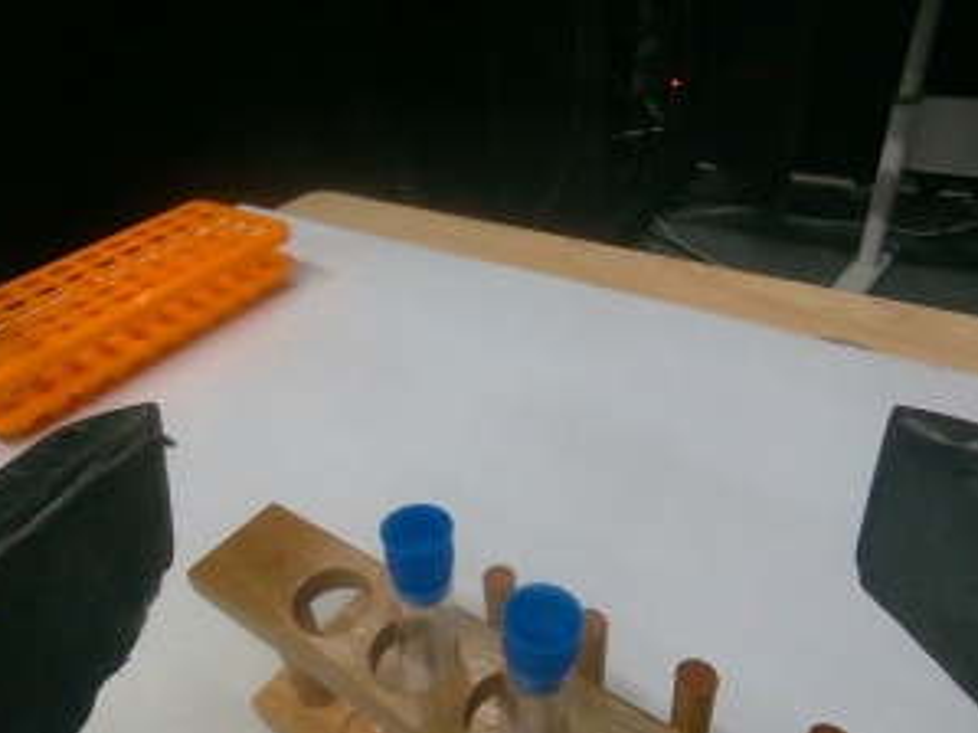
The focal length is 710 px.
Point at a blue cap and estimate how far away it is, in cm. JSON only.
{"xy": [413, 531], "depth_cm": 15.7}
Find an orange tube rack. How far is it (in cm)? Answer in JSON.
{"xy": [83, 319], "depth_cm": 44.1}
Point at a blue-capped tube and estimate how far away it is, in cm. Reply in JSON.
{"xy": [544, 620], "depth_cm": 14.0}
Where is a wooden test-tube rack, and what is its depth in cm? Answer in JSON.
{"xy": [286, 580], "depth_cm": 20.1}
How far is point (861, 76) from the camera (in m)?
1.781
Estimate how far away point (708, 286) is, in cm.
50.5
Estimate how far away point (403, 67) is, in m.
1.629
